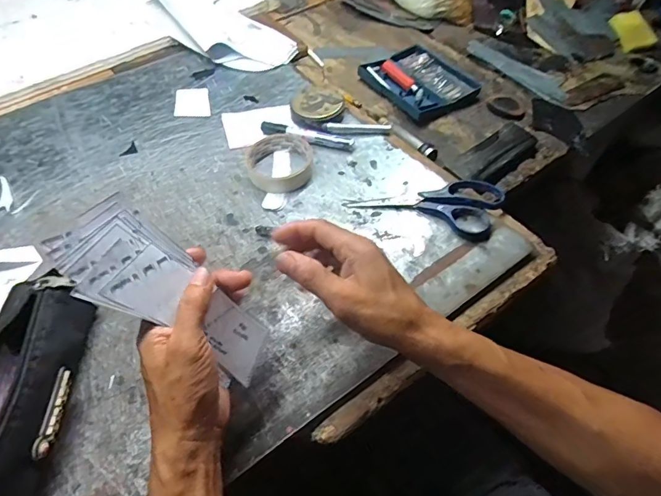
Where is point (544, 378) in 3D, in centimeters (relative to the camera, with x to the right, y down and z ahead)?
(16.2, 9.9, 33.5)

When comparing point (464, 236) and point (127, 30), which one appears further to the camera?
point (127, 30)

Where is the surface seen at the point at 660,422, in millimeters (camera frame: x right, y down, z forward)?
(246, 130, 331)

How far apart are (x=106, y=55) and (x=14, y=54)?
150 millimetres

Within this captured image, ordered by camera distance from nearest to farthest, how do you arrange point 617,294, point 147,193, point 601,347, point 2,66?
1. point 147,193
2. point 2,66
3. point 617,294
4. point 601,347

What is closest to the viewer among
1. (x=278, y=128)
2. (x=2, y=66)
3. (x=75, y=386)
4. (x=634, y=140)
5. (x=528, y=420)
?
(x=528, y=420)

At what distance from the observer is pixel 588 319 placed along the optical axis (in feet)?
4.431

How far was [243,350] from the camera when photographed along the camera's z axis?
1.164ft

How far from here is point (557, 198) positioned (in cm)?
99.2

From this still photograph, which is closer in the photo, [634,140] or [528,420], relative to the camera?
[528,420]

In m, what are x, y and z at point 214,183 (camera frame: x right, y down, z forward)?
(-0.148, -0.082, 0.555)

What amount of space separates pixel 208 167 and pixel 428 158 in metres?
0.290

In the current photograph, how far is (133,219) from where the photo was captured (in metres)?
0.310

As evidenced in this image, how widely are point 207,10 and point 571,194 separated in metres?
0.822

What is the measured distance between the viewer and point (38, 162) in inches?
22.72

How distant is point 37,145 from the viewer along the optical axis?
0.597 metres

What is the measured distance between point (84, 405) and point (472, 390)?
1.100ft

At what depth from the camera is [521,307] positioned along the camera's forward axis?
145.6 centimetres

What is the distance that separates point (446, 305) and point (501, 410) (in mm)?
119

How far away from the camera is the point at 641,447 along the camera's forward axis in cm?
31.7

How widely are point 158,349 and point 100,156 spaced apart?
382 mm

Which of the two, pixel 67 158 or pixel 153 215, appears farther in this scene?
pixel 67 158

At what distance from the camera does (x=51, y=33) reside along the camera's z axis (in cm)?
74.0
